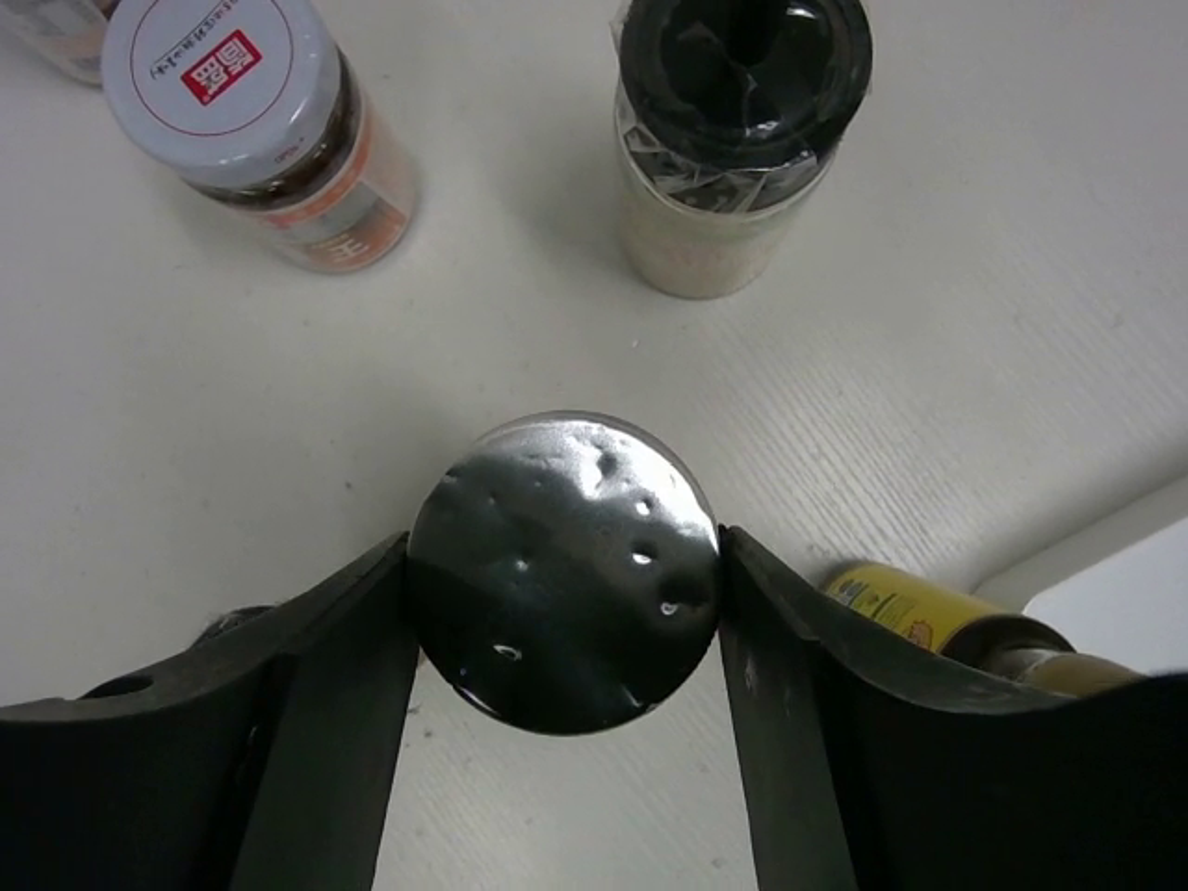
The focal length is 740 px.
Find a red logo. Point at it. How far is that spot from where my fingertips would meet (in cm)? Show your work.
Where the fingertips would meet: at (571, 546), depth ≈ 14.9 cm
Red logo: at (236, 54), depth ≈ 19.2 cm
Ahead = object depth - fingertip depth = 19.2 - 14.9 = 4.3 cm
Right of the fingertips ≈ -9.0 cm
Down from the fingertips ≈ -12.4 cm
Distance = sqrt(ahead^2 + right^2 + down^2) = sqrt(4.3^2 + (-9.0)^2 + (-12.4)^2) = 15.9 cm
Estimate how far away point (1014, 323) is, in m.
0.277
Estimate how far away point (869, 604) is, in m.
0.221
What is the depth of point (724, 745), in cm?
27.1
